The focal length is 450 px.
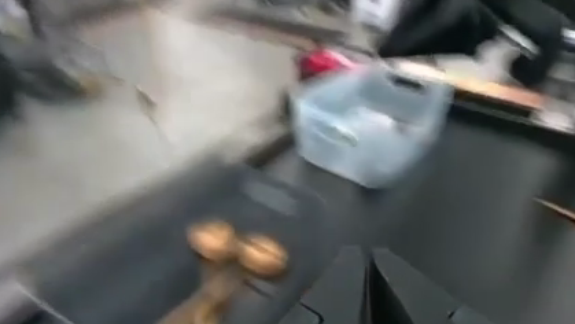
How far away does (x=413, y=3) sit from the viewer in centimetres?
34.4

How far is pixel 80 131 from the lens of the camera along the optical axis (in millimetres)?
2336

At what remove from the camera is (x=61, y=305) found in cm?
34.0

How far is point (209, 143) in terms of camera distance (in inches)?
87.79

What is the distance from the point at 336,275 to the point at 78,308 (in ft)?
1.076

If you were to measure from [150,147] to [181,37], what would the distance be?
5.329ft

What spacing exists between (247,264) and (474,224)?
24.9cm

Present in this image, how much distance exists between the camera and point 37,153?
2.168 m

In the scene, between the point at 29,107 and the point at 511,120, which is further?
the point at 29,107

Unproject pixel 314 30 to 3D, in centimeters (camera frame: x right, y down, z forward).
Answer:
(23.5, -107.8, 373.0)

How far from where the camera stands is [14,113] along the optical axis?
2.437 meters

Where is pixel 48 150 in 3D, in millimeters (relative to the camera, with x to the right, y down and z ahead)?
(-1112, -51, 2181)

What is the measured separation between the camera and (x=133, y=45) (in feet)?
11.120

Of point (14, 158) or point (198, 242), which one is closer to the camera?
point (198, 242)

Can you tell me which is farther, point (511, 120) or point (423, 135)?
point (511, 120)

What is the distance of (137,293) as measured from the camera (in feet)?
1.258

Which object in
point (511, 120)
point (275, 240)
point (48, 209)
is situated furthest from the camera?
point (48, 209)

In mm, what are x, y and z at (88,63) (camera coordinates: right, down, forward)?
(-1270, -625, 3005)

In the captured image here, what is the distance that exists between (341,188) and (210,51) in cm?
298.1

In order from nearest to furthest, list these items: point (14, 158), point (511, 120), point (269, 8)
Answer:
point (511, 120), point (14, 158), point (269, 8)

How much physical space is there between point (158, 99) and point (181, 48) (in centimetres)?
84.4

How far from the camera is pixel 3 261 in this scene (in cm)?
156.4

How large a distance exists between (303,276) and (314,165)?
19.4 cm
